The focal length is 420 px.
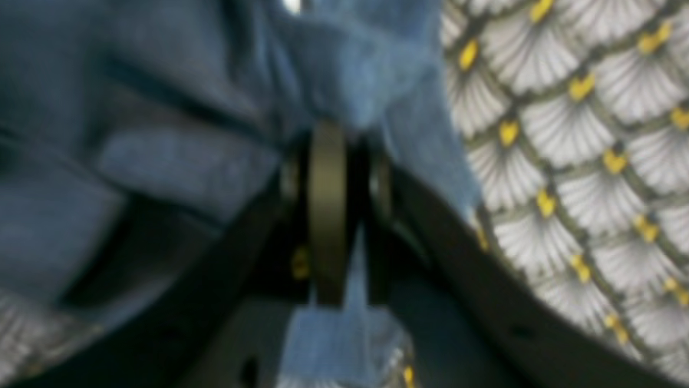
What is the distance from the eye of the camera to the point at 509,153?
0.469ft

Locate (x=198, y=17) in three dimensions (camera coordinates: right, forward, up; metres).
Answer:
(-0.040, 0.115, 0.048)

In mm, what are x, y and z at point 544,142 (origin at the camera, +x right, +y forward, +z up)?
(68, 142, 18)

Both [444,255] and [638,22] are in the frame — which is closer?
[444,255]

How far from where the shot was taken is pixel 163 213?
12.9 centimetres

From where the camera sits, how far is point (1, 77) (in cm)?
11.4

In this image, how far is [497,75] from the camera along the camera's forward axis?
0.136 m

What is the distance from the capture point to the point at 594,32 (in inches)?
5.25

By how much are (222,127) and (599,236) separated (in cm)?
13.7

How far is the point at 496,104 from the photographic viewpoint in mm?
139

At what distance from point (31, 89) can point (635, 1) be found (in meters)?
0.183

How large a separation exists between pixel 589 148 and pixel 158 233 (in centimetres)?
14.6

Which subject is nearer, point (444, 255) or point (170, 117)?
point (444, 255)

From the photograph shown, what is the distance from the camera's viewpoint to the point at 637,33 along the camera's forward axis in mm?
134

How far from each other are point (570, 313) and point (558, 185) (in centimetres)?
5.1

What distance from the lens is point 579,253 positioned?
0.154 m

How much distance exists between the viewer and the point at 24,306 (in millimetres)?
148

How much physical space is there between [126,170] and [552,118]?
0.135 metres

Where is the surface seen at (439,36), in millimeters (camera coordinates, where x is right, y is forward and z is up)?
(30, 130, 49)

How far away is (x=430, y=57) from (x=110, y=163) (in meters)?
0.100

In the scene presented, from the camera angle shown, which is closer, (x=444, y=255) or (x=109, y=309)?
(x=444, y=255)
